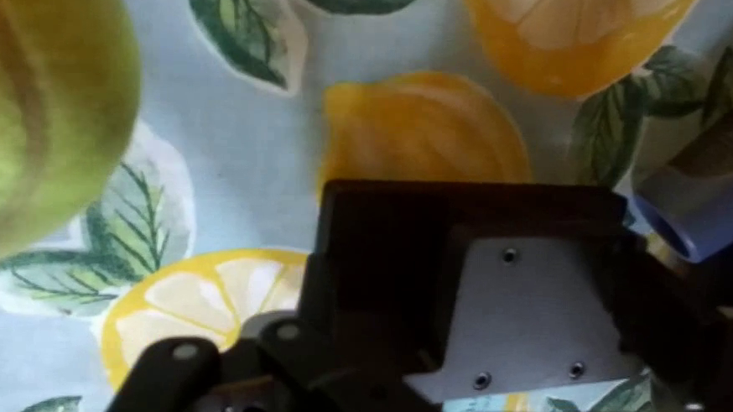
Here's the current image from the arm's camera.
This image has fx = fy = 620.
3D dist the grey-plated black block at x=538, y=310 to the point at x=443, y=8 - 81mm
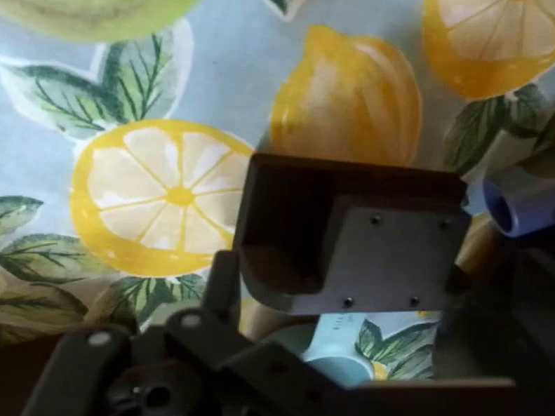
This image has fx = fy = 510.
3D dist the point at x=80, y=294 to the point at x=549, y=257 - 180mm
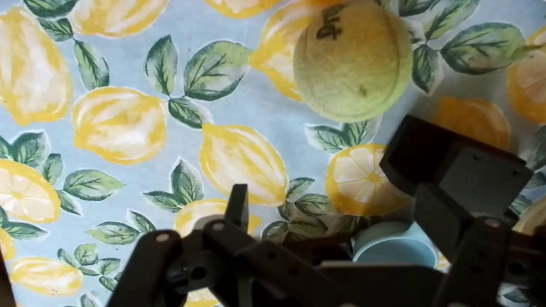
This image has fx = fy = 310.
3D dist the yellow-green ball at x=353, y=64 to the light blue cup at x=383, y=230 - 171mm
